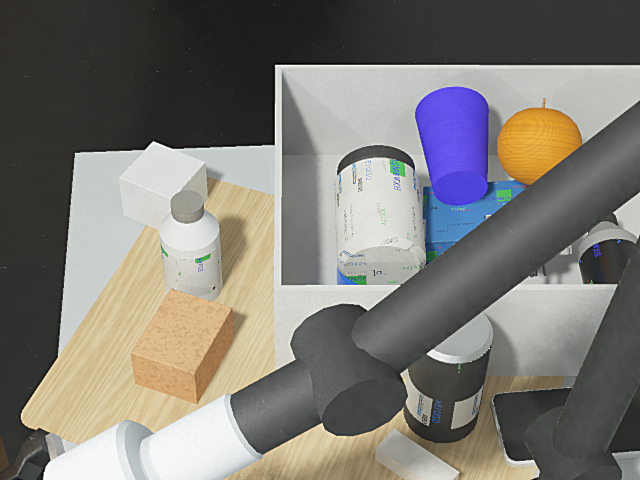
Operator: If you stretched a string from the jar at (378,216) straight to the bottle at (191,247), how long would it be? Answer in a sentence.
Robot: Between the jar at (378,216) and the bottle at (191,247), the distance is 17.2 cm.
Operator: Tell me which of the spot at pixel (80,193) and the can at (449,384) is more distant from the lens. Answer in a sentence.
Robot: In terms of distance to the camera, between the spot at pixel (80,193) and the can at (449,384) the larger belongs to the spot at pixel (80,193).
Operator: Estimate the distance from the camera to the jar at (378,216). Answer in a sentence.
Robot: The estimated depth of the jar at (378,216) from the camera is 111.5 cm.
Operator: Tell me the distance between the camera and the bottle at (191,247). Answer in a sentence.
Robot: The scene depth at the bottle at (191,247) is 112.8 cm.
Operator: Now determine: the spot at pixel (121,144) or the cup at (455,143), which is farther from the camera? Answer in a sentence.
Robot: In this photo, of the spot at pixel (121,144) and the cup at (455,143), the more distant one is the spot at pixel (121,144).
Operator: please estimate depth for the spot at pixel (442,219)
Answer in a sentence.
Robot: The distance between the lens and the spot at pixel (442,219) is 119.1 cm.
